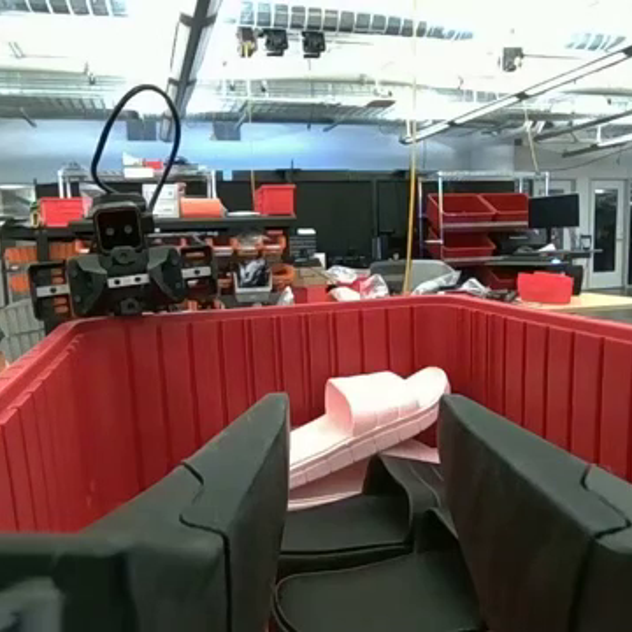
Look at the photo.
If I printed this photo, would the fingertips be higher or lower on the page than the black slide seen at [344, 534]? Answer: Higher
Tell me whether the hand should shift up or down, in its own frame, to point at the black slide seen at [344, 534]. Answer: Down
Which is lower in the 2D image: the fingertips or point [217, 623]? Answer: Point [217, 623]
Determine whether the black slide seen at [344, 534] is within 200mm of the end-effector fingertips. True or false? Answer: False
